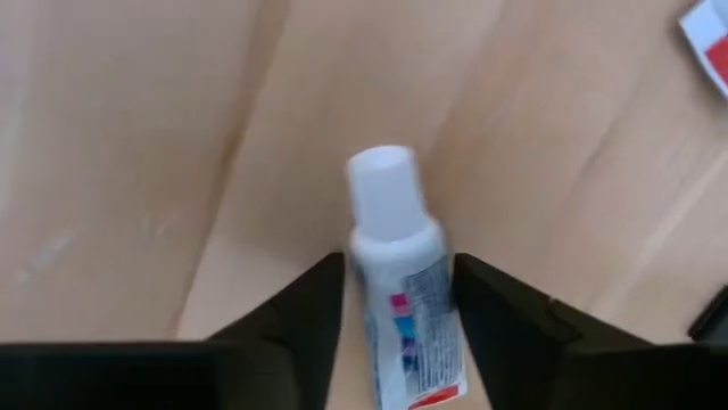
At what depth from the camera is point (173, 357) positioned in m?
0.034

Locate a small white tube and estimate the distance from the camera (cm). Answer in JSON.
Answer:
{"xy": [397, 308], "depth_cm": 9.4}

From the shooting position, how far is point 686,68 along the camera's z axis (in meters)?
0.093

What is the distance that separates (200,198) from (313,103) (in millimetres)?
35

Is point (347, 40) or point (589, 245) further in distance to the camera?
point (589, 245)

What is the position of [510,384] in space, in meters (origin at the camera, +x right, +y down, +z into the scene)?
(0.029, 0.035, 0.073)

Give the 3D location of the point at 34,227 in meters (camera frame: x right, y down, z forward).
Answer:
(-0.077, 0.004, 0.084)

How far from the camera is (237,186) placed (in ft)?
0.282

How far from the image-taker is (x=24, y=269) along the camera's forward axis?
0.088 metres

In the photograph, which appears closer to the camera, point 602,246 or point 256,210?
point 256,210

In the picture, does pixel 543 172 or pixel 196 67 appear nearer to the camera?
pixel 196 67

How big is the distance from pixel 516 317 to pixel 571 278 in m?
0.058

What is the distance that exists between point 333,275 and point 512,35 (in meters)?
0.070

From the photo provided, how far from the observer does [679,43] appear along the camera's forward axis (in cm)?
9.0

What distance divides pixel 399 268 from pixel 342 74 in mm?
46

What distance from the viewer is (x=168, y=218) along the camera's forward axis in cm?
8.8

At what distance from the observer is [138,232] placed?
3.48 inches

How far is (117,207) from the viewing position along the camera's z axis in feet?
0.280

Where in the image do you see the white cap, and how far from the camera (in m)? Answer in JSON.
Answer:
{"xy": [381, 181], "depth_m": 0.087}
